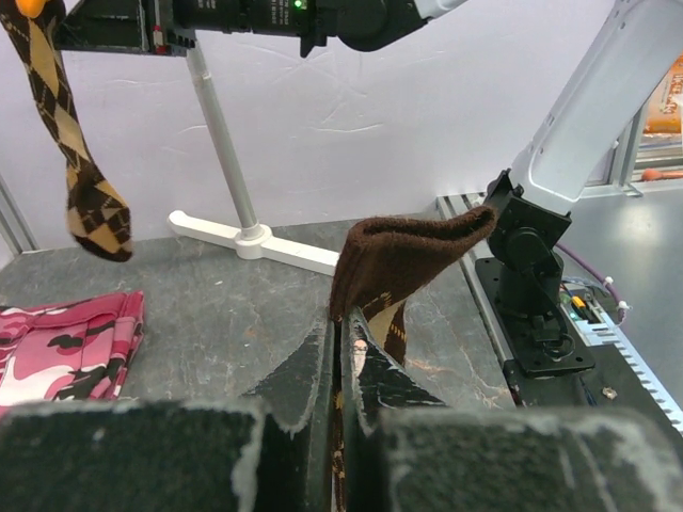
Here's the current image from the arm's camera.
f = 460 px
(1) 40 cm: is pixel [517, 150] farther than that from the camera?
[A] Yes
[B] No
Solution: [A]
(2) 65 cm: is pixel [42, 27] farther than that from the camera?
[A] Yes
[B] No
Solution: [B]
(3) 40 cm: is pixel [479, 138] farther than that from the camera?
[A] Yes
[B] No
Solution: [A]
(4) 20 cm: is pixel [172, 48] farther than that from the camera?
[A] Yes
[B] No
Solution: [A]
